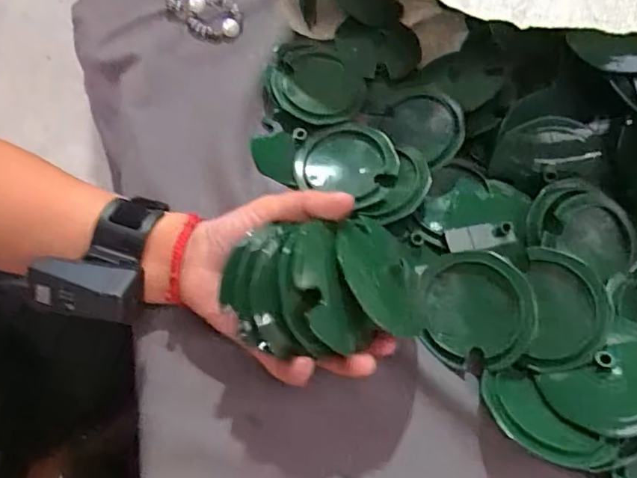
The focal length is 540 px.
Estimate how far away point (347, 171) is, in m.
0.408
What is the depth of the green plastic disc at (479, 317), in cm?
35.0
